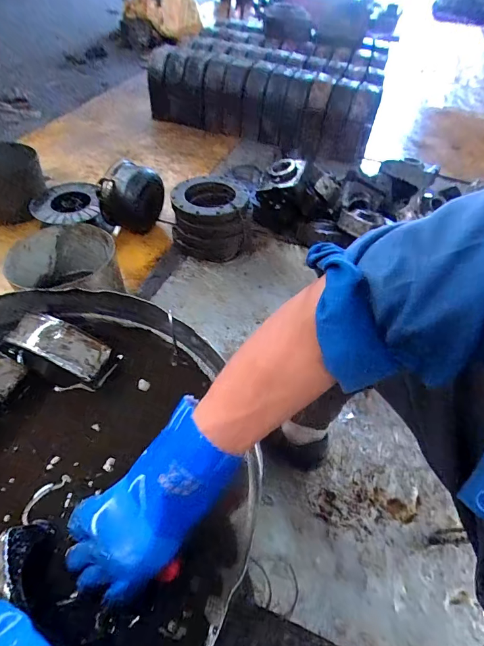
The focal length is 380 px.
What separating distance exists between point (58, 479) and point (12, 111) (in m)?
2.282

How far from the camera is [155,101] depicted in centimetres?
221.2

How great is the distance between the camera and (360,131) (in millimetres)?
2399

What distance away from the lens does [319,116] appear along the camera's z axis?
7.973 ft

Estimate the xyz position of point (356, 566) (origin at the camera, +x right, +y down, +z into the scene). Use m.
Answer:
(0.219, 0.467, 0.728)

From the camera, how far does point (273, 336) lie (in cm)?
31.2

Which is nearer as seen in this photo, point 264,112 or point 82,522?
point 82,522

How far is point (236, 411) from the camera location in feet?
1.081

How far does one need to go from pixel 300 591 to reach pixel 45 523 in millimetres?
488

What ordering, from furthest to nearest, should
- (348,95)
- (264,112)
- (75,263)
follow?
(348,95) → (264,112) → (75,263)

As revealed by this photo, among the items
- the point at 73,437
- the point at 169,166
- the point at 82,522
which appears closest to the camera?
the point at 82,522

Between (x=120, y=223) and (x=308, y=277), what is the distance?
27.63 inches

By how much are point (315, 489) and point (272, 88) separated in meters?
2.210

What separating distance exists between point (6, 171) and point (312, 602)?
1.561 m

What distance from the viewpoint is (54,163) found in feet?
5.623

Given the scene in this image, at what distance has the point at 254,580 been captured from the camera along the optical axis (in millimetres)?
688

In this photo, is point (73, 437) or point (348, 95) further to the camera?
point (348, 95)

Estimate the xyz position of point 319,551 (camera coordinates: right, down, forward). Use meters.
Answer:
(0.150, 0.444, 0.736)

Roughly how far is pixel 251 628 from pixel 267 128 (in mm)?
2385

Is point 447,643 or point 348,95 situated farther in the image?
point 348,95

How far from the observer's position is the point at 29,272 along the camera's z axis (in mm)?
1087

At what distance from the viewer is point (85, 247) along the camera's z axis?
3.799 ft

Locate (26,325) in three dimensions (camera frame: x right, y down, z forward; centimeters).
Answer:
(-32.5, 0.4, 57.2)
